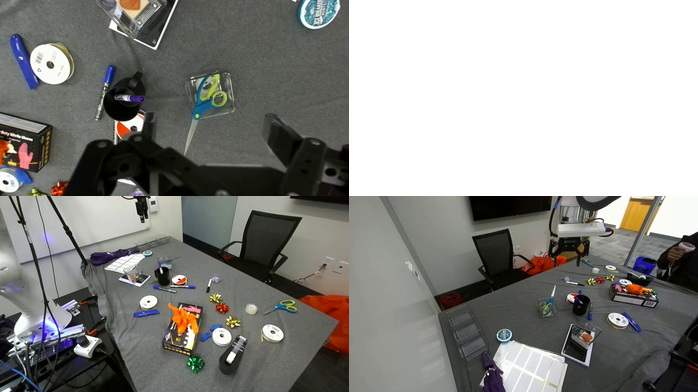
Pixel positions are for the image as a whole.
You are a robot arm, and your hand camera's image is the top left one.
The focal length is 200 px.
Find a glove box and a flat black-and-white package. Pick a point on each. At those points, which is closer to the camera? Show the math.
Glove box: pixel (41, 147), depth ≈ 54.4 cm
Flat black-and-white package: pixel (149, 38), depth ≈ 46.9 cm
Compare the depths: 46.9 < 54.4
Closer to the camera: flat black-and-white package
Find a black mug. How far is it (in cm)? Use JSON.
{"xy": [120, 110], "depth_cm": 46.7}
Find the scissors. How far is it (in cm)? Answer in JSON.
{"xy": [197, 113], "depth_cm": 45.8}
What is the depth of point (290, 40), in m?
0.482
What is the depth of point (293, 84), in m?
0.520
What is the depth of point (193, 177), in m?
0.079
